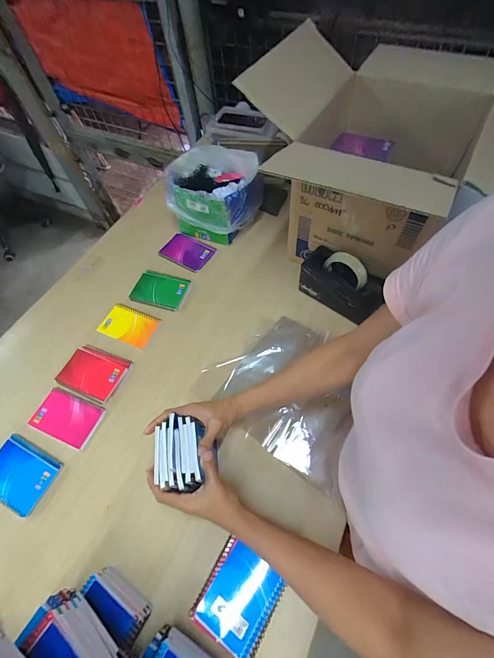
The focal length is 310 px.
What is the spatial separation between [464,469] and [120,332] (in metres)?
0.684

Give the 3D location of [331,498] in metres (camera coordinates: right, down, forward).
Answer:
(0.143, 0.286, 0.517)

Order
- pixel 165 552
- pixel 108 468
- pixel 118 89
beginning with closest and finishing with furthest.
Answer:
pixel 165 552 → pixel 108 468 → pixel 118 89

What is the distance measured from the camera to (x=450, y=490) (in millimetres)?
194

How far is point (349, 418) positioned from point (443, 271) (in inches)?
15.18

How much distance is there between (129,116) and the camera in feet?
4.796

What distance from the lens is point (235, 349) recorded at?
66.8 cm

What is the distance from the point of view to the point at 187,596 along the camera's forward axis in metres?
0.447

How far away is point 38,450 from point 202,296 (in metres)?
0.457

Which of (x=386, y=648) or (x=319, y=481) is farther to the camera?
(x=319, y=481)

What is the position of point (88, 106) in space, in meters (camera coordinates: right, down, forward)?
(-0.800, -1.124, 1.545)

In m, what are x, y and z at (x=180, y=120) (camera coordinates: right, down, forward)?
(-0.286, -0.906, 1.323)

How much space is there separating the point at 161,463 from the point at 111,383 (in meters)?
0.271

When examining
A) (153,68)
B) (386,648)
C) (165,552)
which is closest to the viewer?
(386,648)

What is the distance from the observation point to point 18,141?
6.820 ft

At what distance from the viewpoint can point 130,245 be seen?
2.786 feet

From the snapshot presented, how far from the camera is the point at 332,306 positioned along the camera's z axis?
71.1cm

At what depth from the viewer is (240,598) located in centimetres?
71.4

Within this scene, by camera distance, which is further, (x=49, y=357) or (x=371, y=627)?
(x=49, y=357)

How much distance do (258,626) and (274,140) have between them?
1095mm

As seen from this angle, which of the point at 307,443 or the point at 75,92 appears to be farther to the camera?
the point at 75,92

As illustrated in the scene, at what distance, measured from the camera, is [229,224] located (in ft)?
2.583

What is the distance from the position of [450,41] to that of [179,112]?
3.191ft
